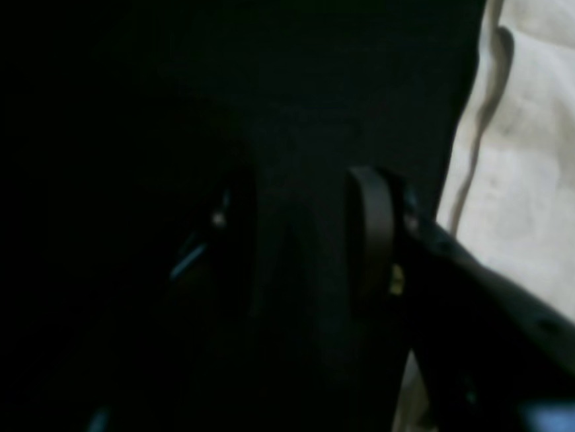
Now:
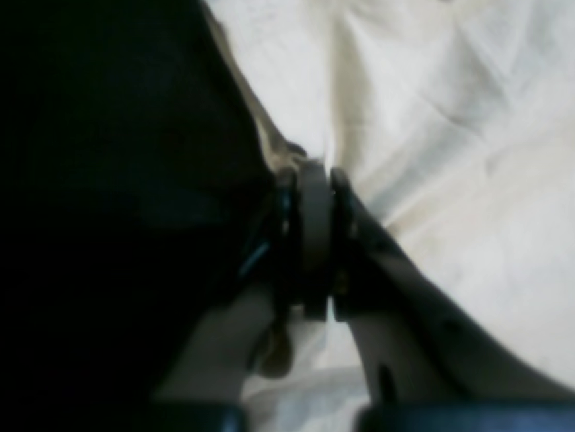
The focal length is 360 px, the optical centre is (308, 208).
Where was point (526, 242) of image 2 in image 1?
out of view
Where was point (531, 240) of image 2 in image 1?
out of view
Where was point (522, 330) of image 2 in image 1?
out of view
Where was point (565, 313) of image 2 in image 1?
out of view
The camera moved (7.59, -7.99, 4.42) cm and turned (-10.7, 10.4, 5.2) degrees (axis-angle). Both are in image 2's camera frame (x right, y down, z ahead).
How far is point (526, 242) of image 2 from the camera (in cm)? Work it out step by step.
Same point in image 1: out of view, so can't triangulate
Estimated depth ≈ 13.3 cm
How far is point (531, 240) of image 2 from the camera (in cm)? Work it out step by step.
Same point in image 1: out of view, so can't triangulate
Estimated depth ≈ 13.3 cm
